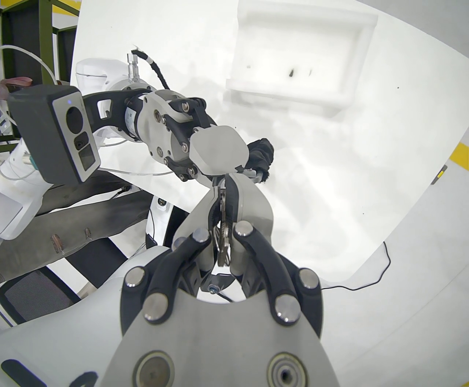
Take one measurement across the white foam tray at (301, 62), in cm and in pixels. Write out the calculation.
Real size ~ 18.4 cm
Opposite edges: (295, 100), (309, 6)
Size in pixels = sqrt((309 - 295)**2 + (100 - 6)**2) = 95 px
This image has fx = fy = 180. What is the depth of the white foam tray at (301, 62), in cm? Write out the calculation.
Distance = focal length * real size / size in pixels = 180 * 18.4 / 95 = 34.9 cm
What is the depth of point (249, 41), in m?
0.359
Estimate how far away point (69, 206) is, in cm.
77.8
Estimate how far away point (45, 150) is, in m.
0.116
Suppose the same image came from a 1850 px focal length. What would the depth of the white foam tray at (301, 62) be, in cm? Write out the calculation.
Distance = focal length * real size / size in pixels = 1850 * 18.4 / 95 = 358.3 cm
